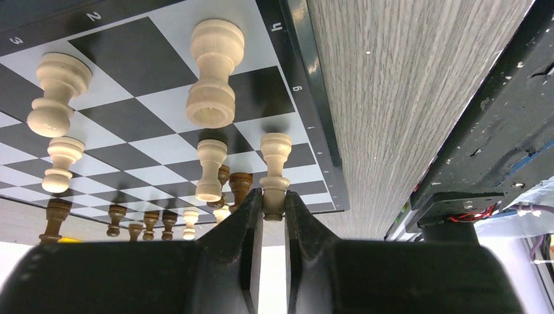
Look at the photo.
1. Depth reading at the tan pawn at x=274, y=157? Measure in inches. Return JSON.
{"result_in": 5.5}
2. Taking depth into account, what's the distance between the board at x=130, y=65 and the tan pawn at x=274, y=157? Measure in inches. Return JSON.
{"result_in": 2.9}
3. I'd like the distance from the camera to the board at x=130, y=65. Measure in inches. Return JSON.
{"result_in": 4.1}
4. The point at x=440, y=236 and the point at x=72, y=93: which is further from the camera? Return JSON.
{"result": "point at x=440, y=236"}
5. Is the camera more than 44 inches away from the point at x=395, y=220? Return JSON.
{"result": false}
